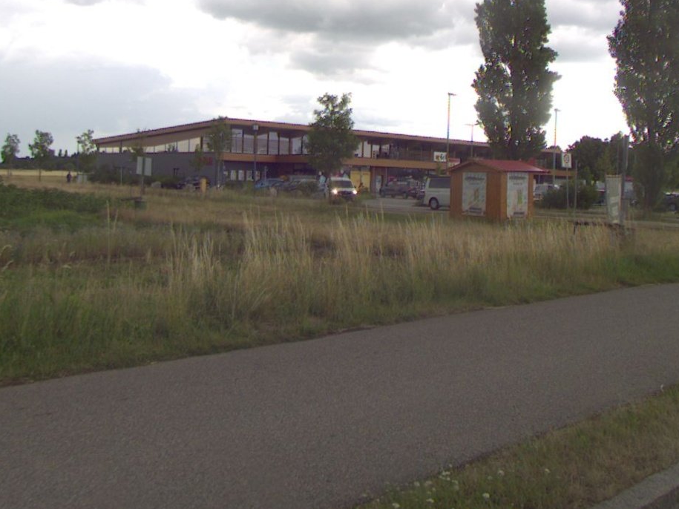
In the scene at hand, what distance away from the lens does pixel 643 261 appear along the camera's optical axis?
13.2 metres

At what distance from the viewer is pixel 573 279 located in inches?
438

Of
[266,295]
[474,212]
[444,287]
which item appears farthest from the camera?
[474,212]

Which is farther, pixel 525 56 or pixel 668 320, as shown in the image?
pixel 525 56

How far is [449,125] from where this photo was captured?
54375 millimetres

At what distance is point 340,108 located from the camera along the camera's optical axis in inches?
1872

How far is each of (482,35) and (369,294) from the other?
31.5 m

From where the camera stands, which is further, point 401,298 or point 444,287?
point 444,287

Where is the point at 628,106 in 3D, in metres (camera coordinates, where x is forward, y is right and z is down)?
(32.14, 12.37, -6.14)

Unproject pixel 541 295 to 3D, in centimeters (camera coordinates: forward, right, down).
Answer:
(1002, 265, 51)

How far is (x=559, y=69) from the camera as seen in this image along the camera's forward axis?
3711 centimetres

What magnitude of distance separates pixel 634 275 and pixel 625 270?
211mm

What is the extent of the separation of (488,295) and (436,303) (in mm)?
1021

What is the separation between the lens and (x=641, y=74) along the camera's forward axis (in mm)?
31053

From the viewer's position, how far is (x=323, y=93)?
48.1 metres

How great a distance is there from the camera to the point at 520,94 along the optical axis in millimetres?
36851

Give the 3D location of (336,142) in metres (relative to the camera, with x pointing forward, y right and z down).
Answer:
(46.54, -0.20, -6.83)

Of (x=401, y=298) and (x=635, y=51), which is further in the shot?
(x=635, y=51)

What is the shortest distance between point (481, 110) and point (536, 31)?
4473mm

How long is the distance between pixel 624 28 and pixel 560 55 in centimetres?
519

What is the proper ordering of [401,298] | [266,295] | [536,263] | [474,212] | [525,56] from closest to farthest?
[266,295]
[401,298]
[536,263]
[474,212]
[525,56]

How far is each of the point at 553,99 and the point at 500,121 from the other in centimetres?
296

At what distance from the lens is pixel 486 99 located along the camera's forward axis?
37483 mm
